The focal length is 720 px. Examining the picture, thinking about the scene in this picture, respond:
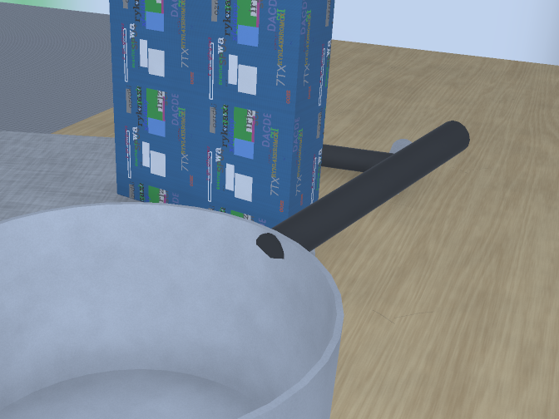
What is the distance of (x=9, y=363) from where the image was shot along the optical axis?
0.40 m

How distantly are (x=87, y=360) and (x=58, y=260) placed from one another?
0.07m

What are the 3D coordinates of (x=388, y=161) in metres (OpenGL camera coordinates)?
(0.066, 0.029, -0.434)

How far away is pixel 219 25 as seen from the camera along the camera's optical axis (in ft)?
1.89

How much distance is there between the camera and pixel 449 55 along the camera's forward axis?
4.651 feet

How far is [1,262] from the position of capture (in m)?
0.37

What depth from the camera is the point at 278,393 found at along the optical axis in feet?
1.32

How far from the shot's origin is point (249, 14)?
1.831 ft

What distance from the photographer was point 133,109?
0.65 m

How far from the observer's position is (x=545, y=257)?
0.63 meters

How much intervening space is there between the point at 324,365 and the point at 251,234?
126mm

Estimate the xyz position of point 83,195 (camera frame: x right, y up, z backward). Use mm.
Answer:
(-192, 13, -692)

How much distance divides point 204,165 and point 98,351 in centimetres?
24.1

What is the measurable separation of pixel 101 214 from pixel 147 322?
0.246ft

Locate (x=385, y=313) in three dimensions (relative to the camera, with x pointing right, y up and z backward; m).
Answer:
(0.078, -0.076, -0.533)

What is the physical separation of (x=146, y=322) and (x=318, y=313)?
129mm

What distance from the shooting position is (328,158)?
30.84 inches

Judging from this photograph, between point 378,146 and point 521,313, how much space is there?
37.7 centimetres
